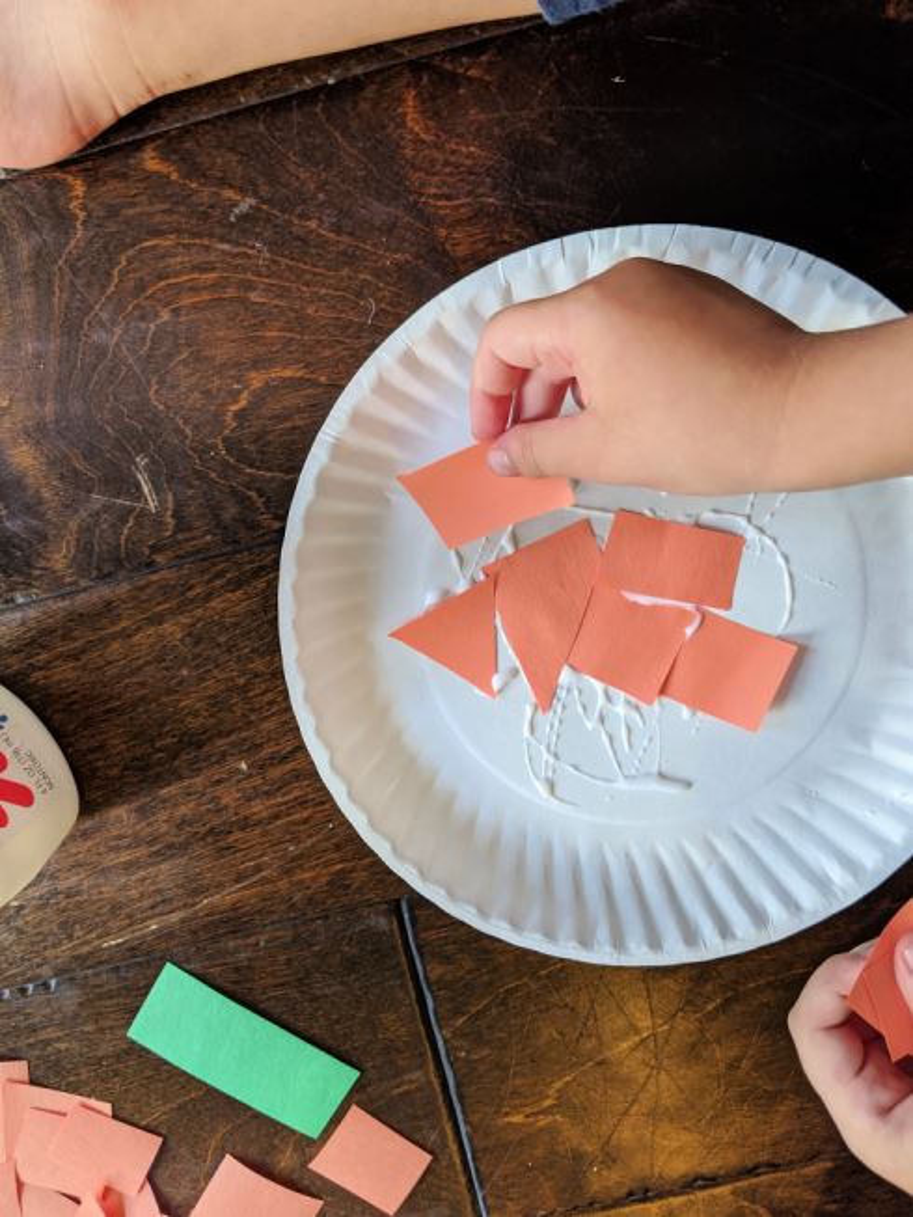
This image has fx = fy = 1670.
Query: How long would a straight line from the paper scrap on table seen at x=241, y=1053 to the torn orange paper piece seen at x=546, y=602 be (inches)? No need to be exact. Format: JSON
Result: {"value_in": 7}
Query: The surface at x=231, y=127 closer than 16 inches to the lens? Format: JSON
Result: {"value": false}
Query: Please report the distance between the lens and the torn orange paper piece seen at x=546, y=602. (in inches) No need to be exact. Format: JSON
Result: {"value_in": 20}
Query: Report the depth value at the paper scrap on table seen at x=241, y=1053. (in inches) No need to be exact. Format: JSON
Result: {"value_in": 21}
Query: Say whether the surface at x=580, y=563 is located less than 30 inches from the camera that shot this. Format: JSON
Result: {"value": true}
Query: Is the surface at x=47, y=58 less than 50 inches out from the lens? Format: JSON
Result: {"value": true}
